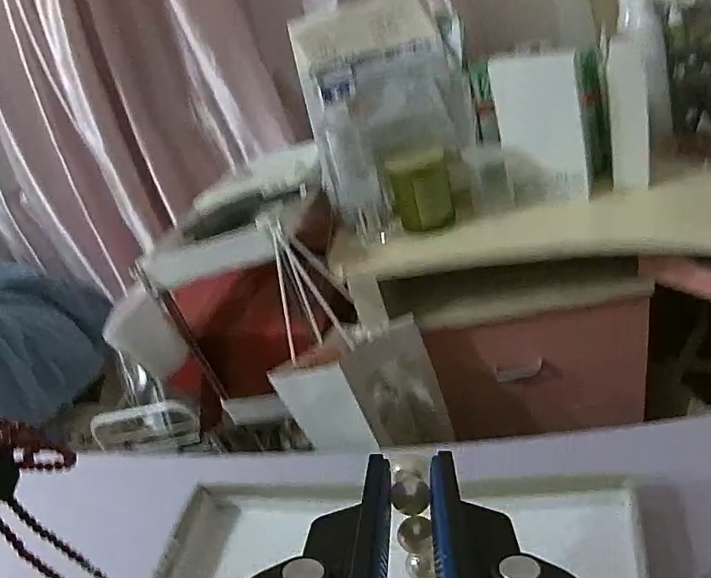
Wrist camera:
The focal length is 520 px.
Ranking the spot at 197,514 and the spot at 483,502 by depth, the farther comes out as the spot at 197,514.
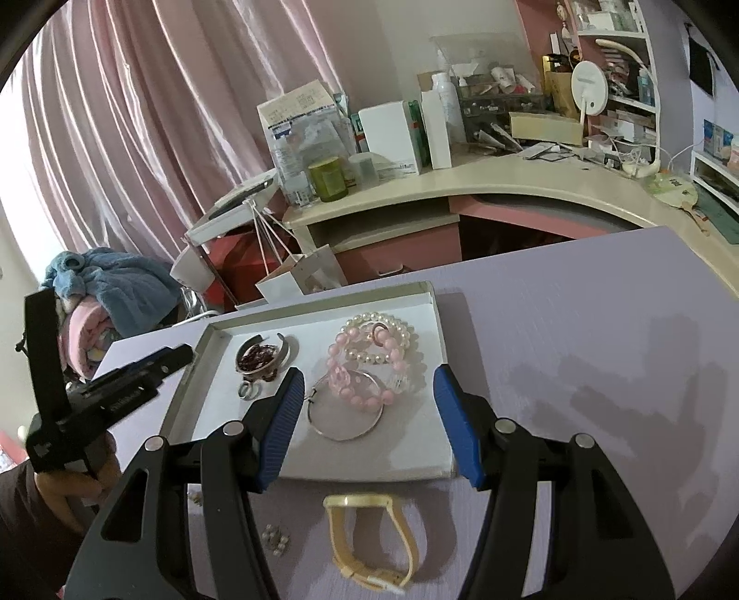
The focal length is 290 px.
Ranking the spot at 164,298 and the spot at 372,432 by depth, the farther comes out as the spot at 164,298.
